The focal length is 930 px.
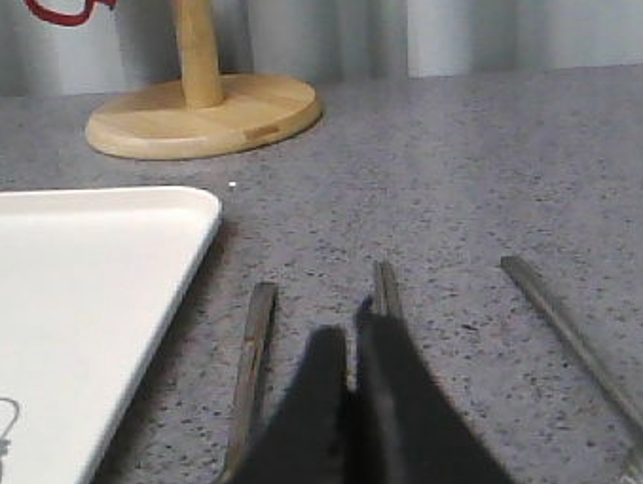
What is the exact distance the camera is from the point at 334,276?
393mm

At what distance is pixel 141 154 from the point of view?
54.5 centimetres

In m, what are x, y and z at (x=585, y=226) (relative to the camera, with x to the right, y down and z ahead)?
(0.118, -0.007, 0.416)

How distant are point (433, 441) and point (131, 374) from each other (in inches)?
9.35

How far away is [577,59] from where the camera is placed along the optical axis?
665 millimetres

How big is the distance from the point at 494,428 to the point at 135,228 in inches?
8.63

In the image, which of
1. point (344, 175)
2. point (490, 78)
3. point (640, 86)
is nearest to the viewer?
point (344, 175)

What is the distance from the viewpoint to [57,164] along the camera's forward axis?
1.802 feet

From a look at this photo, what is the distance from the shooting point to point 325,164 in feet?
1.686

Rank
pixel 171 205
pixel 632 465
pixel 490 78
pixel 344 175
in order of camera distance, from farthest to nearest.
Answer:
1. pixel 490 78
2. pixel 344 175
3. pixel 171 205
4. pixel 632 465

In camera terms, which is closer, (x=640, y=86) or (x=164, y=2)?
(x=640, y=86)

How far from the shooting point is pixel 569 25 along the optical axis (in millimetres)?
656

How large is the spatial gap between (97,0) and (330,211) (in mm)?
202

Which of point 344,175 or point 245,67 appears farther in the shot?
point 245,67

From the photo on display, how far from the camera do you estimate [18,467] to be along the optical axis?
294 mm

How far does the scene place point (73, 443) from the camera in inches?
11.95

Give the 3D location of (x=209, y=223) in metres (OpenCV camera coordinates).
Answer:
(-0.050, -0.009, 0.420)

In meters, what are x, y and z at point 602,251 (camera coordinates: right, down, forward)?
(0.117, 0.004, 0.392)

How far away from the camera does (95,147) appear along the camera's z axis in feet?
1.868

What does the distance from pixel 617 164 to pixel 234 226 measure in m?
0.199

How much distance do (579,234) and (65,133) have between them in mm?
345

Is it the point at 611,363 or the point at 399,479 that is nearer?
the point at 399,479

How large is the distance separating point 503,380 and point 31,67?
0.521 m
